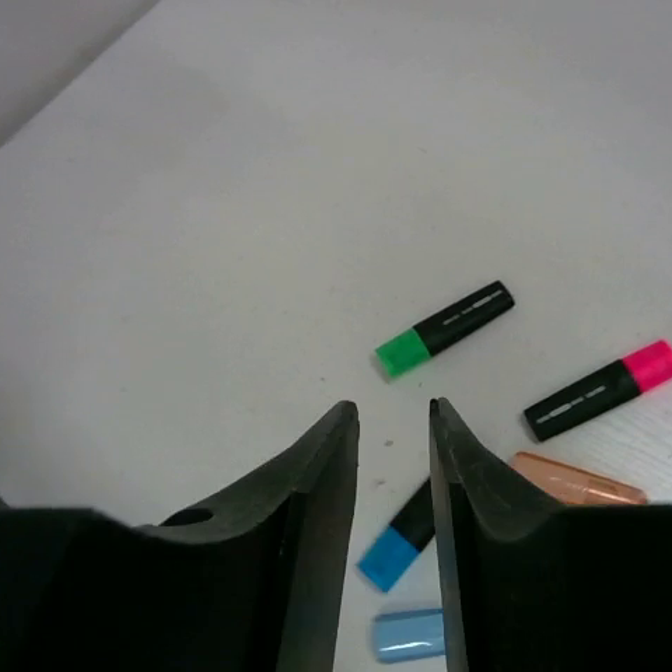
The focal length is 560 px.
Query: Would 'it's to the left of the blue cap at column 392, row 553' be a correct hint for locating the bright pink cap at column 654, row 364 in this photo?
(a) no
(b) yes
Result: a
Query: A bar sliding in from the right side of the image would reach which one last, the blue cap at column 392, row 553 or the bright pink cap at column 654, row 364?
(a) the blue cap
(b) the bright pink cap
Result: a
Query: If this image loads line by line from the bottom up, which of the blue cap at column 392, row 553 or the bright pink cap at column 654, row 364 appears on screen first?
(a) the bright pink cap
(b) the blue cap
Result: b
